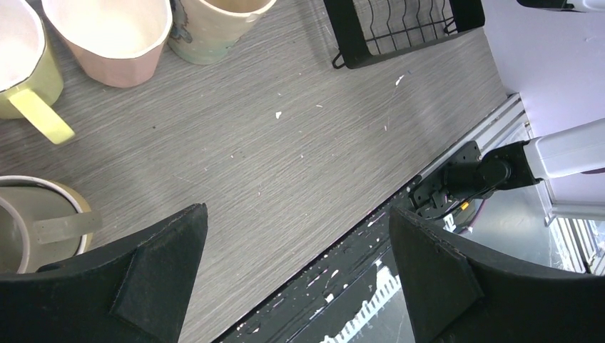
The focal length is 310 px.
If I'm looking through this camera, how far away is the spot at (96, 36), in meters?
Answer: 0.292
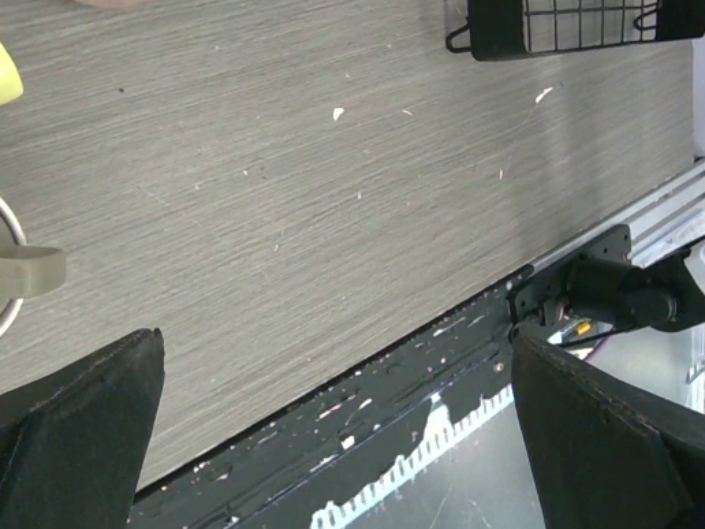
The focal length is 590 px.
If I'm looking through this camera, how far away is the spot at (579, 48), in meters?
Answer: 0.516
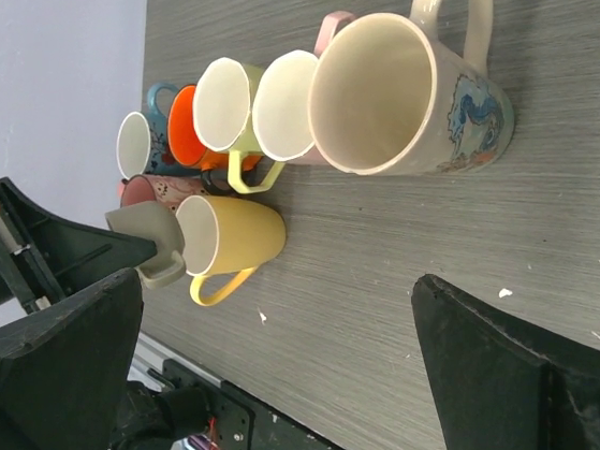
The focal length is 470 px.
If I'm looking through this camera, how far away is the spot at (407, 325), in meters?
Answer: 0.413
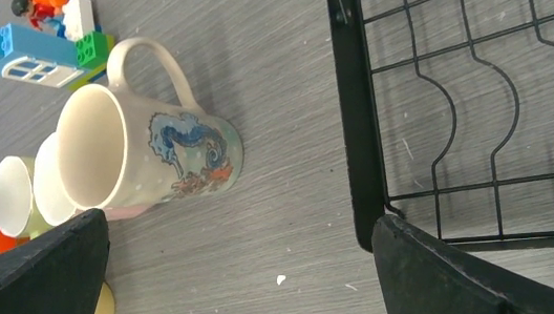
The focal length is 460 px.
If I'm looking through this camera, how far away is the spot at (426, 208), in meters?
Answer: 0.323
